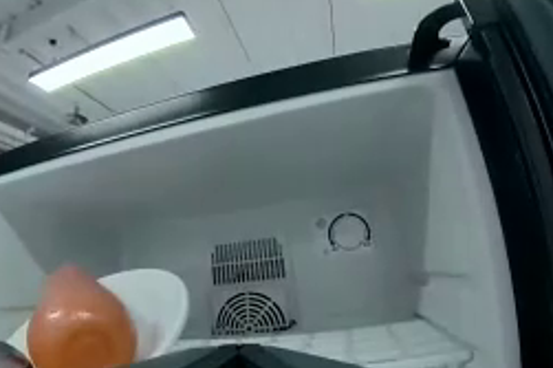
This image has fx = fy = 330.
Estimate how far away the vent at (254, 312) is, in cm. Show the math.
True size ~ 7.7 cm
Opposite edges: (215, 315), (284, 311)
Apparent size = sqrt((284 - 215)**2 + (315 - 311)**2) = 69 px
Depth = focal length * true size / apparent size = 330 * 7.7 / 69 = 36.8 cm
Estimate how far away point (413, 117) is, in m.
0.186
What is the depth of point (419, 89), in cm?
16.7
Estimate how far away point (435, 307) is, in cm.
22.1
